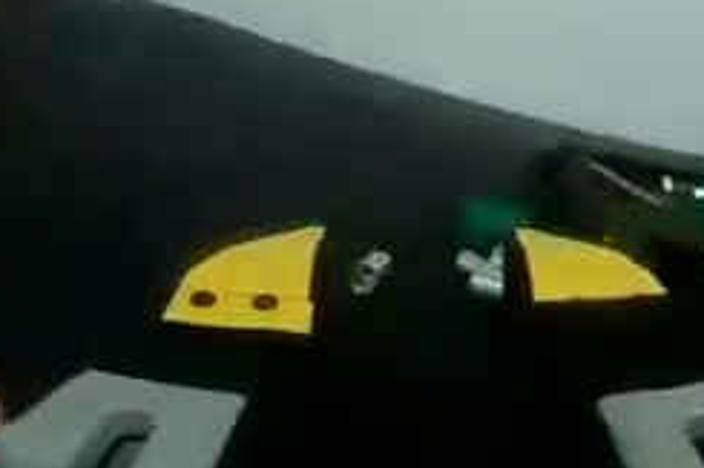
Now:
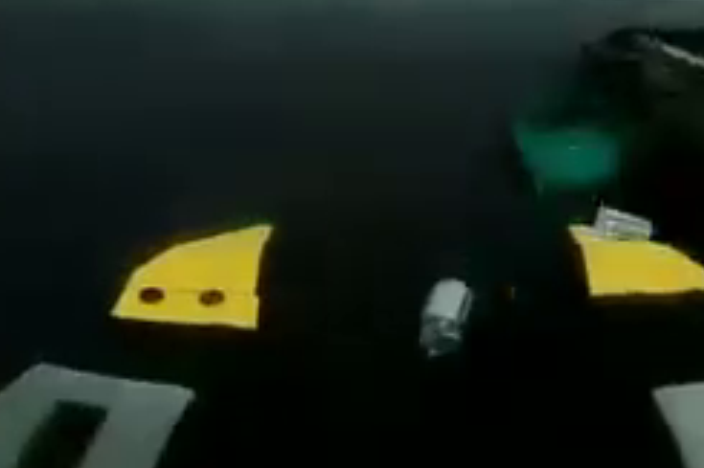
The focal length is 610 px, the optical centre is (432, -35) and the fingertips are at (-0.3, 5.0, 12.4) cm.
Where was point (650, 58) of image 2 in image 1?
[577, 168]
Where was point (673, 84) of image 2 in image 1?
[587, 187]
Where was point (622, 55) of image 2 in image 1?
[559, 162]
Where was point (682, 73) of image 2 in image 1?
[597, 182]
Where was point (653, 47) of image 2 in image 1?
[585, 162]
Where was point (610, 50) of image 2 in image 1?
[556, 158]
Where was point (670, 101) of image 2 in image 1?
[580, 197]
